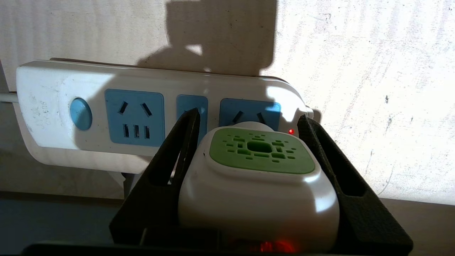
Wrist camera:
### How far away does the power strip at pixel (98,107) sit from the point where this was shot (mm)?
Roughly 146 millimetres.

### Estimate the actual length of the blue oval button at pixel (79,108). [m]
Maybe 0.021 metres.

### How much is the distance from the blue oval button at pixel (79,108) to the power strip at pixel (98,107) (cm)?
About 1.3 centimetres apart.

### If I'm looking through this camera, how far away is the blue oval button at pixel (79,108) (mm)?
147 millimetres or so.

